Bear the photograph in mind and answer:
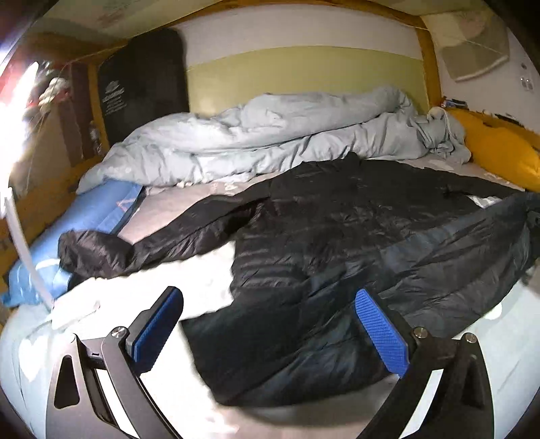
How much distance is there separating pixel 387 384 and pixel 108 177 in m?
0.90

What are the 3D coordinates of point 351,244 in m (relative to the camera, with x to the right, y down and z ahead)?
(0.124, 0.025, 0.300)

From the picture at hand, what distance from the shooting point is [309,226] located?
14.13 inches

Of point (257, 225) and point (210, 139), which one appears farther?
point (210, 139)

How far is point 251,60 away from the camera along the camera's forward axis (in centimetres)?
77.7

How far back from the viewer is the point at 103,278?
30.5cm

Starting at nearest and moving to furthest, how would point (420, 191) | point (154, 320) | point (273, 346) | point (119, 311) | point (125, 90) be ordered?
point (154, 320)
point (273, 346)
point (119, 311)
point (420, 191)
point (125, 90)

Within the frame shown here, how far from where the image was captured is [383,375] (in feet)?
0.43

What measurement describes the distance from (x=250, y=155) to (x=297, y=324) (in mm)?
571

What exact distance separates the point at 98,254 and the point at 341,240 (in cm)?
43.9

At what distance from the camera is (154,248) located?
13.54 inches

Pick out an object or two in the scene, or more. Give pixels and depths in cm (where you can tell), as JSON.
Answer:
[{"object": "blue mat", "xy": [89, 210]}, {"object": "large black puffer jacket", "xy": [338, 236], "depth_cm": 32.2}]

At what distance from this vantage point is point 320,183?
50.0 centimetres

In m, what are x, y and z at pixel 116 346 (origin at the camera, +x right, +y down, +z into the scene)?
(-0.059, 0.046, 0.054)

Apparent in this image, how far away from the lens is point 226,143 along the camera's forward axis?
24.66 inches

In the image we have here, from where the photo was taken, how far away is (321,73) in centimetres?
82.2

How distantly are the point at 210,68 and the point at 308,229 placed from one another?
0.97m

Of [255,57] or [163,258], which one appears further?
[255,57]
